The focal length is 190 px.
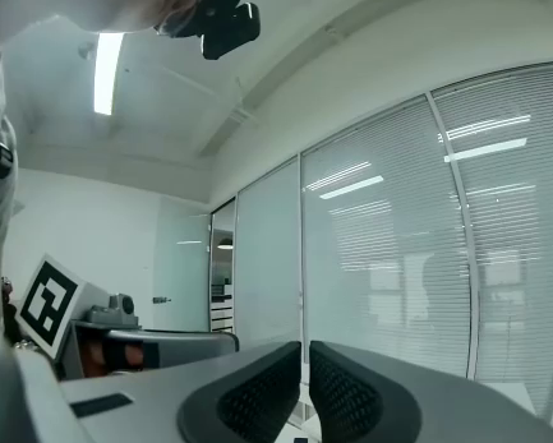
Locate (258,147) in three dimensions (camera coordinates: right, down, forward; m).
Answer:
(-0.222, -0.871, 2.274)

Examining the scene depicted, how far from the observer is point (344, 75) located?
1.44m

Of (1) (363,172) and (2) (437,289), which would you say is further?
(1) (363,172)

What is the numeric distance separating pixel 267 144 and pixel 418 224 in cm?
174.3

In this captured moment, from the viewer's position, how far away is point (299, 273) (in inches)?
53.90

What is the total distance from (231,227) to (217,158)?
146.8 cm

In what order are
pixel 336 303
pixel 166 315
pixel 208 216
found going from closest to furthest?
pixel 336 303 → pixel 166 315 → pixel 208 216

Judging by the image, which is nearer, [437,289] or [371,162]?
[437,289]

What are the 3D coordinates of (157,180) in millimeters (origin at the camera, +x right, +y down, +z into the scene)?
(-1823, -655, 2845)

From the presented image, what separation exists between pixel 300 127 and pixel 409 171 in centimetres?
112.0

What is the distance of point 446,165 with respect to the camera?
0.76 meters

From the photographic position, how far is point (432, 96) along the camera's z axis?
2.756 ft

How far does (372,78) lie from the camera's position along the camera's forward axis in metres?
1.21

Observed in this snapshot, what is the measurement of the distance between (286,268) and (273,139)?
4.468 ft

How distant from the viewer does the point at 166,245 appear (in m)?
2.62

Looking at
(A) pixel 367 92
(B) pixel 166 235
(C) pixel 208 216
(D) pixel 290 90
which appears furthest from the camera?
(C) pixel 208 216

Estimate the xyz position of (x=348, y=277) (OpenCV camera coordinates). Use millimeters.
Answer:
(428, 336, 1073)

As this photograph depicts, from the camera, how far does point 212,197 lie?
10.329 ft

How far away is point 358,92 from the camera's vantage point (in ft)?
4.23

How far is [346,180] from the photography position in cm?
123.9

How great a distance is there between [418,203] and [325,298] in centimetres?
80.9

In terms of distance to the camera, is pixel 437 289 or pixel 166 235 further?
pixel 166 235

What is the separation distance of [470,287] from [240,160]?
8.699 feet
